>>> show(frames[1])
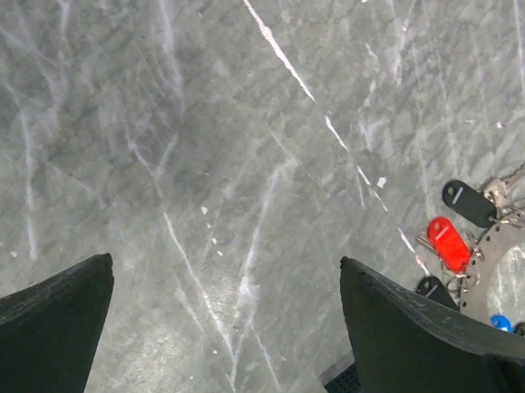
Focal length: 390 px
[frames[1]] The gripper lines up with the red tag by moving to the right.
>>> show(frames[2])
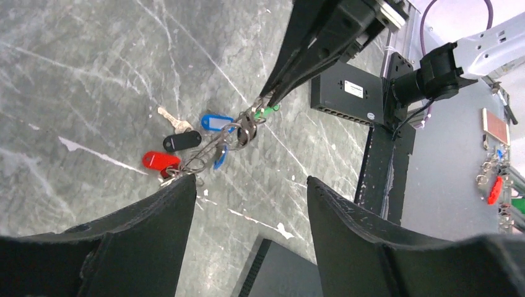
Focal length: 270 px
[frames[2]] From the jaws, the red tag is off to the left as seen in the photo.
